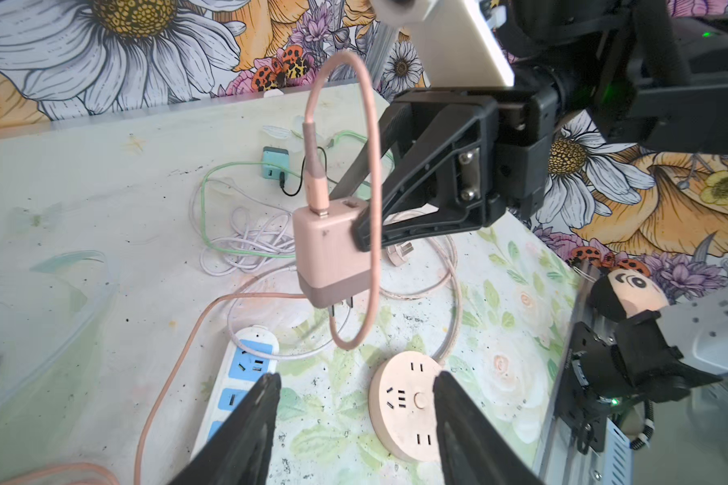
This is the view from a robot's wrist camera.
<question>Were the two exactly the same model, which would appear tinier in this gripper's view, the plug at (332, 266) or the white power strip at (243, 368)?
(a) the white power strip
(b) the plug</question>
<answer>(a) the white power strip</answer>
<question>Could a small rightward step, from the camera's view, help line the gripper up with the white power strip?
(a) no
(b) yes</question>
<answer>(a) no</answer>
<question>Moving the white power strip away from the photo's centre by pushing: which side is the pusher on, right or left?
(a) right
(b) left</question>
<answer>(a) right</answer>
